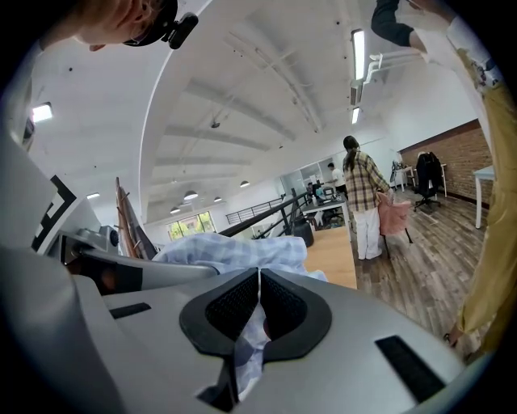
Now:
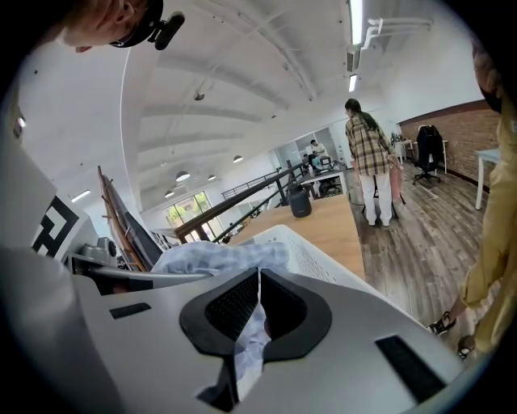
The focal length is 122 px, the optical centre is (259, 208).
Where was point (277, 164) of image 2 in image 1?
[282, 191]
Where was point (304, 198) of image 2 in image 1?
[307, 229]
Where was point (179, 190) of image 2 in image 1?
[185, 208]
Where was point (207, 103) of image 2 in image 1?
[220, 131]
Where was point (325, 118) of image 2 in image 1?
[329, 149]
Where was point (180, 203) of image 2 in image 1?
[184, 220]
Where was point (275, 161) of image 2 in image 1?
[279, 188]
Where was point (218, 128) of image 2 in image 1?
[229, 153]
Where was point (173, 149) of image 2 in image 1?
[184, 169]
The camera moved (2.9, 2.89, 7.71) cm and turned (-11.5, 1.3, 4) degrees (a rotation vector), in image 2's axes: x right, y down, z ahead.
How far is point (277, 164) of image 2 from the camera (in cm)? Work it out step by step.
In image 1: (282, 191)
Lens distortion: small
Corrected for the turn = (282, 191) rotated by (11.5, -1.3, -4) degrees = (278, 164)
Parallax in x = 278 - 277 = 1 px, too small to triangulate
Depth by eye: about 586.8 cm
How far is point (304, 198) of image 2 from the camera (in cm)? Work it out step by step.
In image 1: (307, 229)
Lens distortion: small
Corrected for the turn = (307, 229) rotated by (11.5, -1.3, -4) degrees = (304, 201)
Parallax in y = 201 - 198 = 3 px, too small to triangulate
Depth by eye: about 72.7 cm
